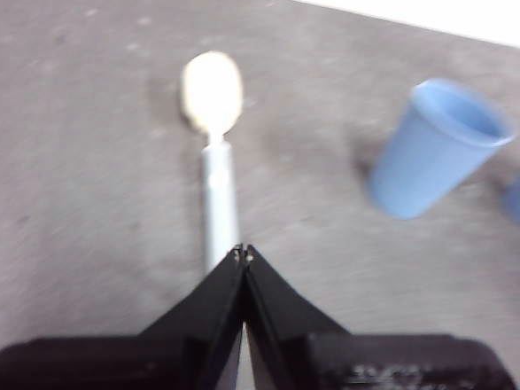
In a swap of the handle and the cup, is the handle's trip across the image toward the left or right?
Right.
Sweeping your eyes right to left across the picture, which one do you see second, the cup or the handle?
The handle.
